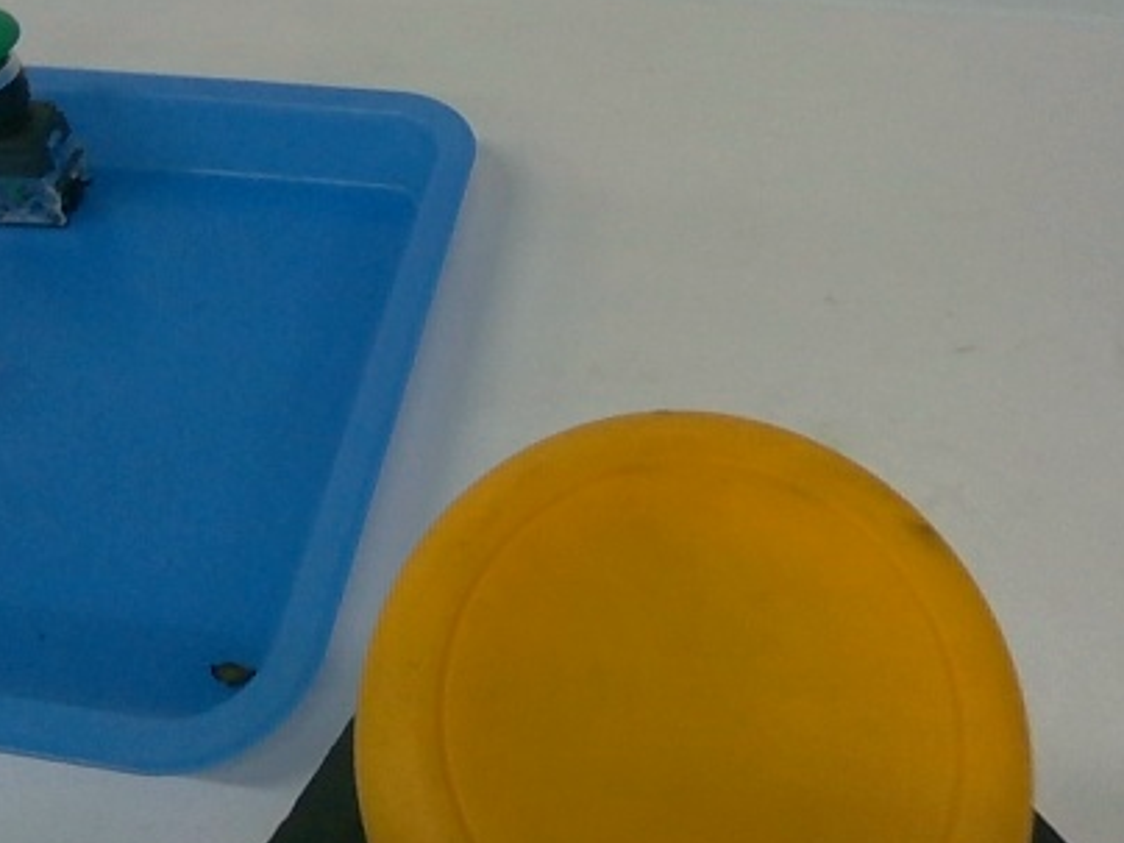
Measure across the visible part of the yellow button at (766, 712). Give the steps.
Actual size ≈ 3.9 cm
Opposite edges: (357, 712), (1025, 712)
Apparent size = 1025 - 357 = 668 px
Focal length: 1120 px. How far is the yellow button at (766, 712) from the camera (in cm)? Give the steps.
Depth = focal length * actual size / apparent size = 1120 * 3.9 / 668 = 6.5 cm
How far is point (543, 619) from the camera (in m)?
0.07
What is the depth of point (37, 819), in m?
0.28
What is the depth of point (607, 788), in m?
0.06
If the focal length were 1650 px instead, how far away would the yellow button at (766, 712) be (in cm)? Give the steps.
Depth = focal length * actual size / apparent size = 1650 * 3.9 / 668 = 9.6 cm
